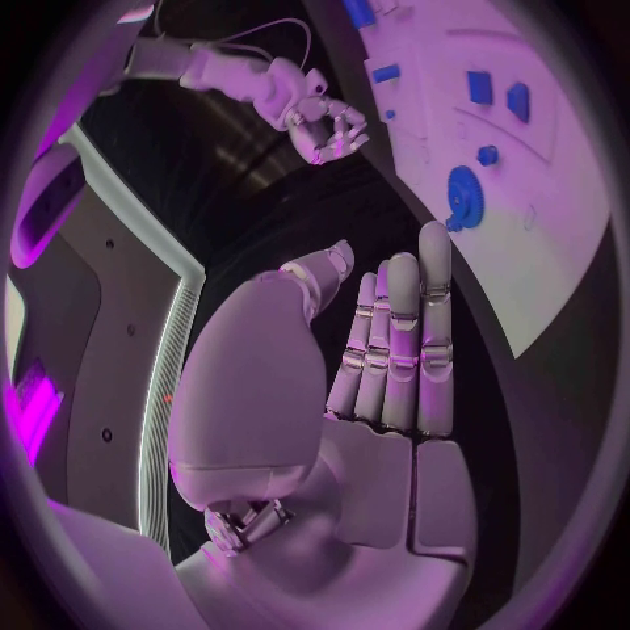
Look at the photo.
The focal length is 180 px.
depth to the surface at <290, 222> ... 1.2 metres.
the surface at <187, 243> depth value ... 1.7 metres.
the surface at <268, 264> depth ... 1.1 metres.
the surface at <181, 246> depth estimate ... 1.7 metres.
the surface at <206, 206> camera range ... 1.4 metres.
